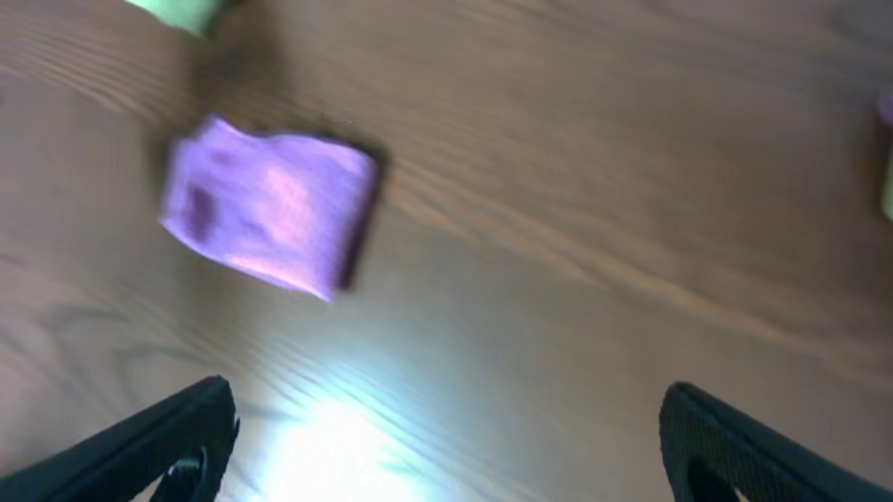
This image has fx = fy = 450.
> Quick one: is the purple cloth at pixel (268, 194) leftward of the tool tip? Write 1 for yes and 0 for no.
1
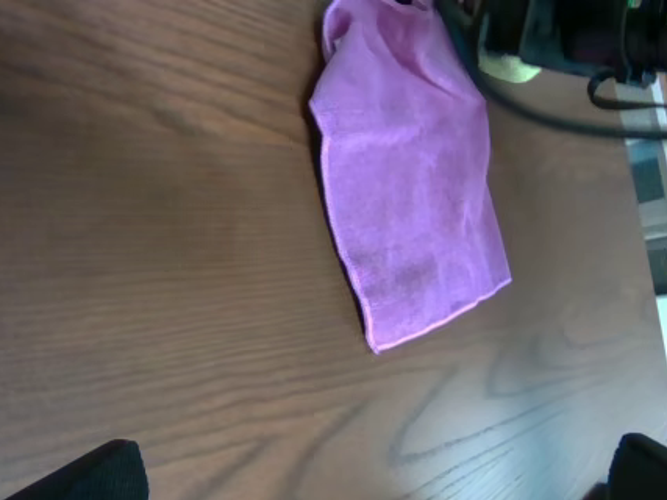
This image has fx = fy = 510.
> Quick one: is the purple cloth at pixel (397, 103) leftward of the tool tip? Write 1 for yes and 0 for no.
0
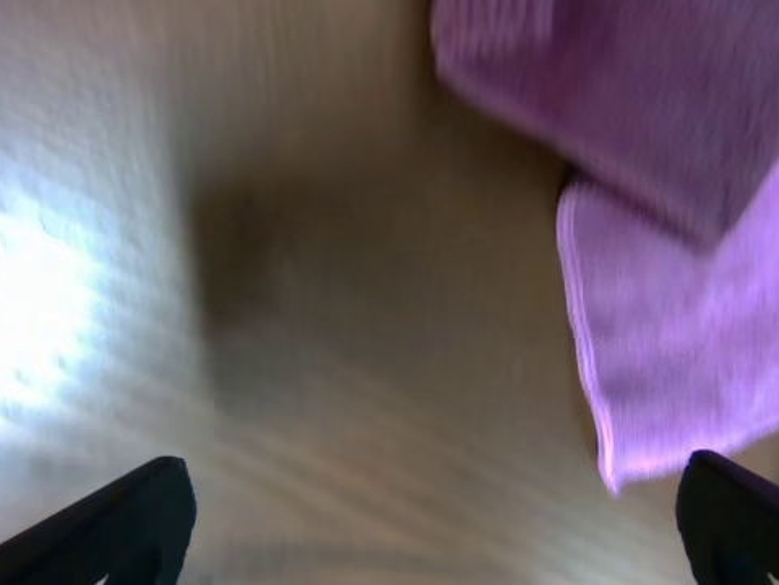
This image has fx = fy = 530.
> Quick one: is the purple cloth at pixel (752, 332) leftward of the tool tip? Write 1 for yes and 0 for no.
0
